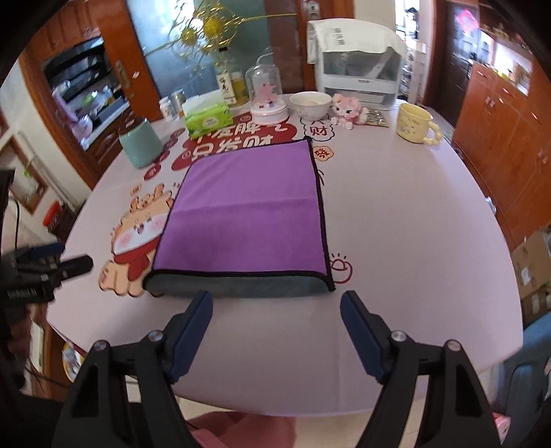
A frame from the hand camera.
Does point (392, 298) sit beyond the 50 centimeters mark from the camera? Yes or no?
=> No
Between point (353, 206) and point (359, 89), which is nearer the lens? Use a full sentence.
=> For point (359, 89) versus point (353, 206), closer to the camera is point (353, 206).
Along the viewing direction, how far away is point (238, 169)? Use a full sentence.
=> Point (238, 169) lies at roughly 41.9 centimeters from the camera.
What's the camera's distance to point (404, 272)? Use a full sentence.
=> Point (404, 272) lies at roughly 26.7 centimeters from the camera.
